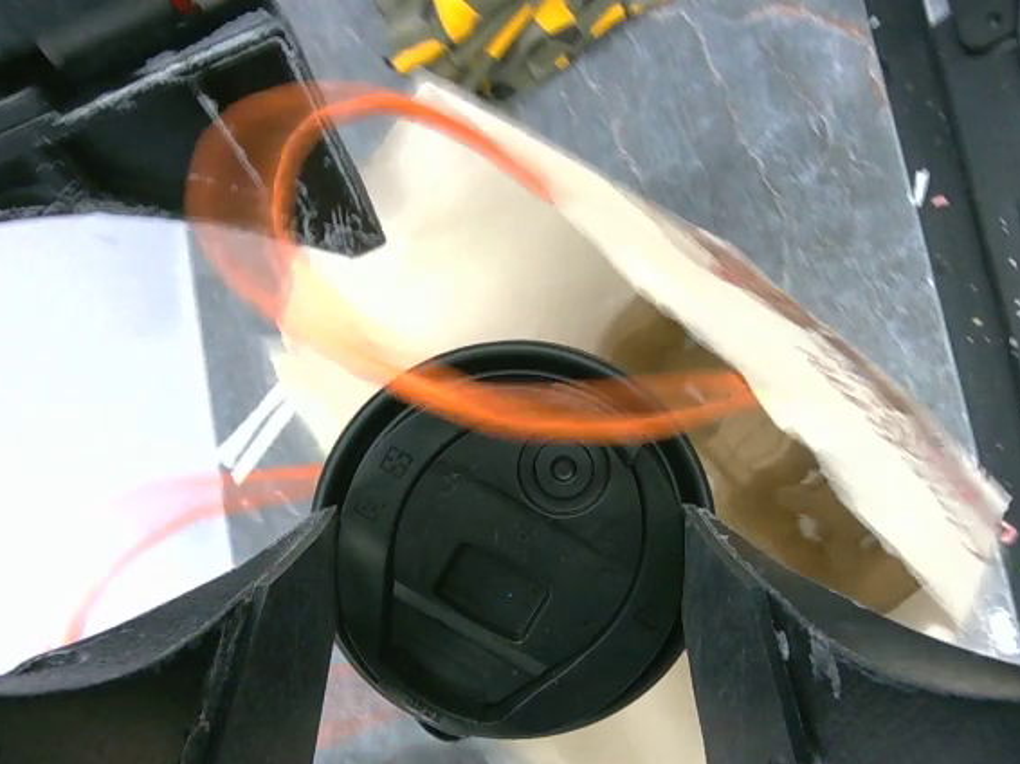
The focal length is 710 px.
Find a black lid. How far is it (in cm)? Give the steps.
Pixel: (509, 572)
Opposite edges: (477, 734), (521, 442)
Size in the image = sqrt((521 - 477)^2 + (734 - 442)^2) = 295 px
Actual size: about 6.0 cm
Depth = focal length * actual size / size in the image = 710 * 6.0 / 295 = 14.4 cm
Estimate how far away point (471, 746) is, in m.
0.57
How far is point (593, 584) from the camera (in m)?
0.14
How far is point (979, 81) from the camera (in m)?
0.35
